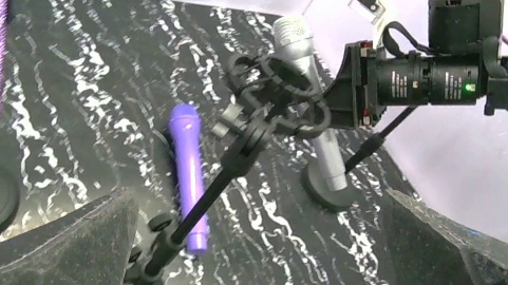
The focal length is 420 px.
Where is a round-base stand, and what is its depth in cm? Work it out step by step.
Location: (336, 202)
Opposite edges: (301, 174), (354, 201)
Size in pixels = √((354 − 301)² + (201 − 174)²) = 59 px
Physical size ≈ 11.0 cm
Distance from the camera = focal length × physical size ÷ size in pixels = 420 × 11.0 ÷ 59 = 78.3 cm
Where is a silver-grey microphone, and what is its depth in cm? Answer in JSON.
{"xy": [288, 38], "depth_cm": 50.1}
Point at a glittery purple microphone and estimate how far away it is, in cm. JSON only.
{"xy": [185, 122], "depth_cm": 61.7}
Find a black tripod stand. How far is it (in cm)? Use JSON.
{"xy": [265, 97], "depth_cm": 31.2}
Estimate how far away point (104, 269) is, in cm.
11.8
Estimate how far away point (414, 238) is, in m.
0.117
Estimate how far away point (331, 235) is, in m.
0.686
